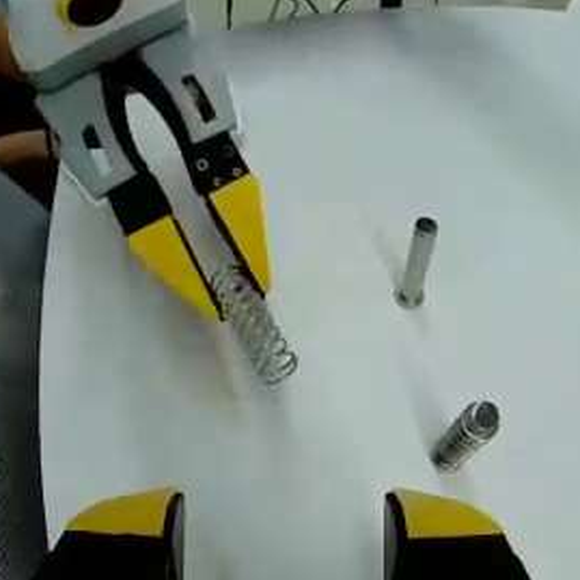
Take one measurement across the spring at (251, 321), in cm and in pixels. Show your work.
True span ≈ 5.1 cm
Endpoints: (220, 270), (286, 379)
Span in the image = √((286 - 220)² + (379 - 270)²) = 127 px
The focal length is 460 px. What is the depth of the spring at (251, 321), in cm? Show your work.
Depth = focal length · true span / span in the image = 460 · 5.1 / 127 = 18.5 cm
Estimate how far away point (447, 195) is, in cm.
29.4
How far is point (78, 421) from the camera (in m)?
0.222
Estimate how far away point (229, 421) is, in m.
0.216
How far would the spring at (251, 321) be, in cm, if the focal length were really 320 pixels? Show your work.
Depth = focal length · true span / span in the image = 320 · 5.1 / 127 = 12.9 cm
